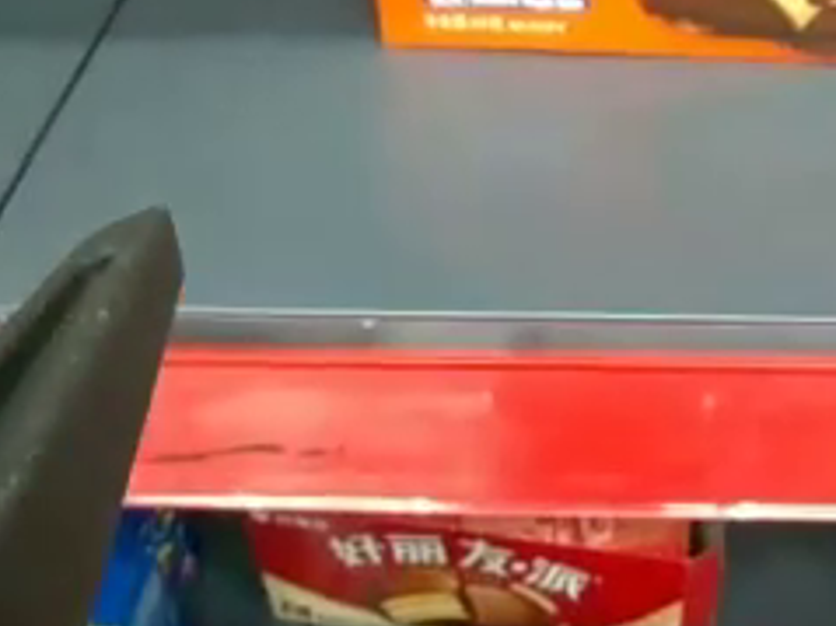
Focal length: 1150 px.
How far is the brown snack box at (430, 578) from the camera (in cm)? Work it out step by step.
Physical span ~ 24.2 cm
Edge pixels: (263, 576), (717, 583)
Span in the image = sqrt((717 - 263)**2 + (583 - 576)**2) = 454 px
Distance = focal length * physical span / span in the image = 1150 * 24.2 / 454 = 61.3 cm
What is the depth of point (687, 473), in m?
0.27
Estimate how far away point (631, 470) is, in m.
0.27
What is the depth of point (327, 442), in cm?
27.1
